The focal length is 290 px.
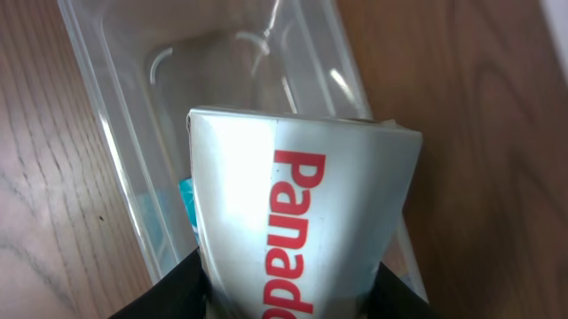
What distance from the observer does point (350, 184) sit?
0.060 metres

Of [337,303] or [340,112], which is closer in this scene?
[337,303]

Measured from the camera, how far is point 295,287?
6.6 cm

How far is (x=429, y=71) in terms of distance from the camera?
28.7cm

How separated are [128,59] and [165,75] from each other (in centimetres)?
3.1

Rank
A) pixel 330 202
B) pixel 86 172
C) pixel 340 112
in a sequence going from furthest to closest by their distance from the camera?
pixel 340 112 → pixel 86 172 → pixel 330 202

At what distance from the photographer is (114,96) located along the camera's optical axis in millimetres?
226

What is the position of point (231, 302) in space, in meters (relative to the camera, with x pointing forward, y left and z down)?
(0.071, 0.012, 0.036)

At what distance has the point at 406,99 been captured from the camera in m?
0.280

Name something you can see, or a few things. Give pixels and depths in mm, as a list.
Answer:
- white Panadol box (302, 221): 63 mm

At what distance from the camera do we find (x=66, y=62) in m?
0.220

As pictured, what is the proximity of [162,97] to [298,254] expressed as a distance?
0.687ft

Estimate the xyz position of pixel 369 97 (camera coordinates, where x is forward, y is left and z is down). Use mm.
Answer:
(272, -83, -58)

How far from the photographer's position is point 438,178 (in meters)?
0.285

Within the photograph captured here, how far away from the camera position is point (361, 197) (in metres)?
0.061

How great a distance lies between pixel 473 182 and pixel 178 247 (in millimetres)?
291

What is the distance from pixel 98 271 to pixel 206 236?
0.678 feet

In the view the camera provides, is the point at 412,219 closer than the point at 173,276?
No
